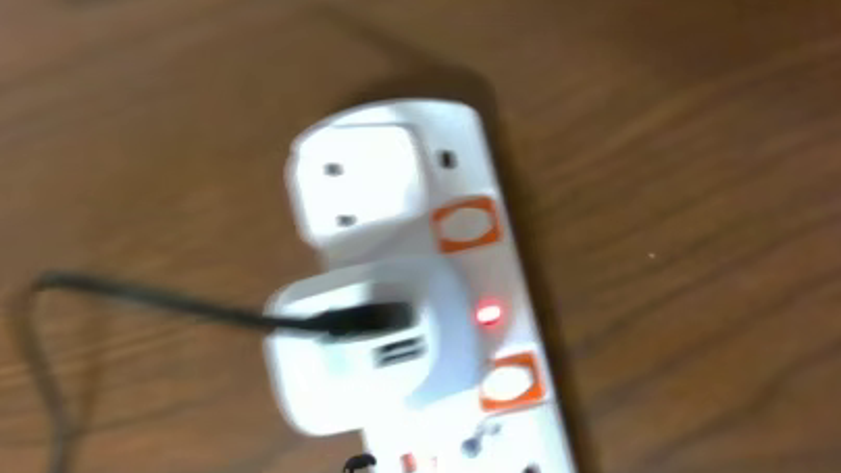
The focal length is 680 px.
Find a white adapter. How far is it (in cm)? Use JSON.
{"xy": [442, 390], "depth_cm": 20.2}
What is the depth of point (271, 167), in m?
0.282
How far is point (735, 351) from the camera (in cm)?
21.8
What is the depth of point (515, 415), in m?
0.222
